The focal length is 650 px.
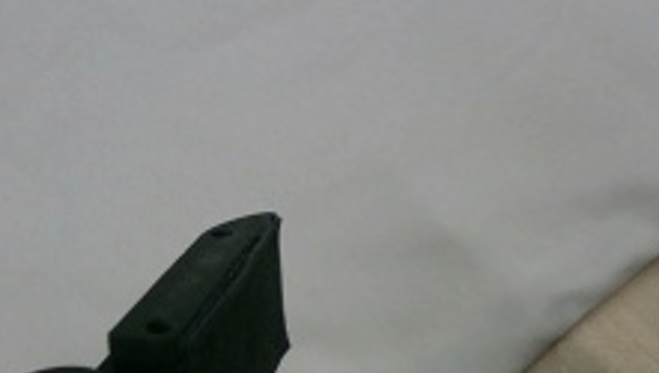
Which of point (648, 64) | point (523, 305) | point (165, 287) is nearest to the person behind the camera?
point (165, 287)

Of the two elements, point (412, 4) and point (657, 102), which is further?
point (412, 4)

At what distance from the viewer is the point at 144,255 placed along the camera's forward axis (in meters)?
0.165

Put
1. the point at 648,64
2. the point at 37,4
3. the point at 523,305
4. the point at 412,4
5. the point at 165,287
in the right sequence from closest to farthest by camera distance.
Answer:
the point at 165,287 < the point at 523,305 < the point at 648,64 < the point at 412,4 < the point at 37,4

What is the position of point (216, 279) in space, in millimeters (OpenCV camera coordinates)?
(-13, 11, 81)

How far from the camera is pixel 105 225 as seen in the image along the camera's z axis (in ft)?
0.561

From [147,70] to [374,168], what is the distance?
0.240ft

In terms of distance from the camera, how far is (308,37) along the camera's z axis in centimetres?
18.6

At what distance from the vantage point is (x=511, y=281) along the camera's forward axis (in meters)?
0.143

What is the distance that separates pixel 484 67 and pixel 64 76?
11.8cm

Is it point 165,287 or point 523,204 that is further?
point 523,204

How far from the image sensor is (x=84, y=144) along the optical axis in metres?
0.184

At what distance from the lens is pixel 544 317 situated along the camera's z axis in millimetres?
138

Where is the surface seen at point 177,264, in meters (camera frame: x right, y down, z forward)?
(-0.019, 0.010, 0.086)

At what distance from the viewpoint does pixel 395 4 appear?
0.609 ft

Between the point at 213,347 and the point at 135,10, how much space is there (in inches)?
5.98

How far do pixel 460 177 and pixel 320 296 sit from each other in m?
0.045

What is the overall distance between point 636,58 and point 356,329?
101mm

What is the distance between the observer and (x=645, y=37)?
16.5cm

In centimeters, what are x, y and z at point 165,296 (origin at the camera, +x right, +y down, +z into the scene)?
(-1.9, 1.3, 7.7)

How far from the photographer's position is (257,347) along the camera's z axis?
89mm

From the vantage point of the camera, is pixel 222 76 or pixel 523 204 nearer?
pixel 523 204
